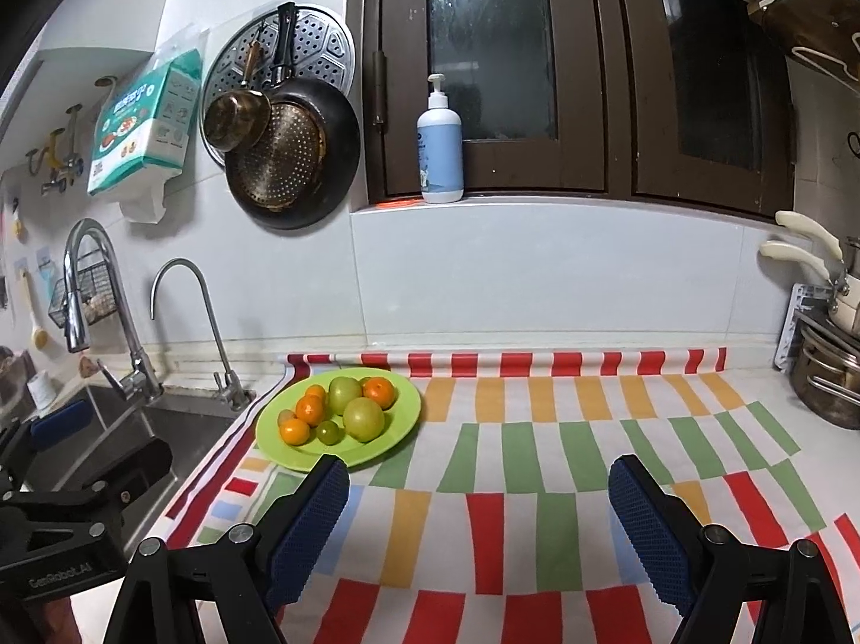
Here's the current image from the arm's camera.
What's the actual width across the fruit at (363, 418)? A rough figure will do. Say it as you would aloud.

forty-nine millimetres

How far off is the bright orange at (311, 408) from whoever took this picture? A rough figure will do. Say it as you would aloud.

four hundred fifteen millimetres

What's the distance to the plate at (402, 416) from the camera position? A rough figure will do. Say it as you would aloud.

four hundred thirty-two millimetres

